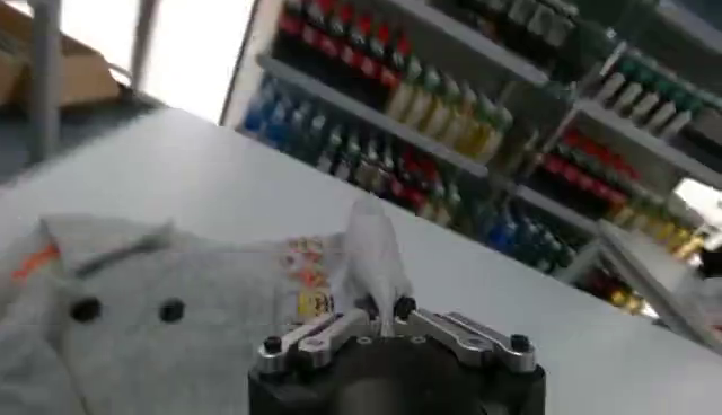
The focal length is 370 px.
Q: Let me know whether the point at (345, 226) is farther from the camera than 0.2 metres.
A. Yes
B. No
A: A
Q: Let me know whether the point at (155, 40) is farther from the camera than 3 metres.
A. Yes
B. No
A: B
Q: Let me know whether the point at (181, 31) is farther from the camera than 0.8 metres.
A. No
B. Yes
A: B
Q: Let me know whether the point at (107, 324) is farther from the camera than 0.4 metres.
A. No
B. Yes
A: A
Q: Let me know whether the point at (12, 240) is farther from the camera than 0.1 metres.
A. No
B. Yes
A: B
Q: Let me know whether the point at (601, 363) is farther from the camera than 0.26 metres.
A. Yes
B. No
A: A
